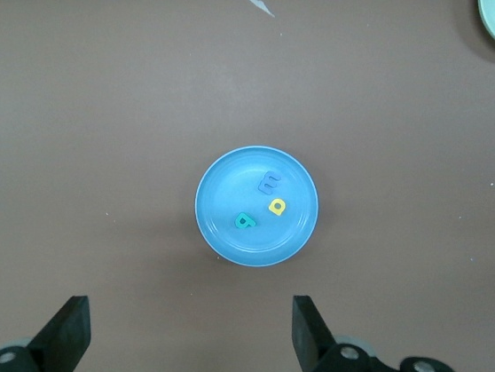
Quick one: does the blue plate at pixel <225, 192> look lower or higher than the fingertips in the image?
Higher
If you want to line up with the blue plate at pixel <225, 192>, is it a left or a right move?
Right
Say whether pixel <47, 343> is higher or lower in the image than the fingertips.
Lower
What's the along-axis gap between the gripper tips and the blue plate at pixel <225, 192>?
16.2 inches
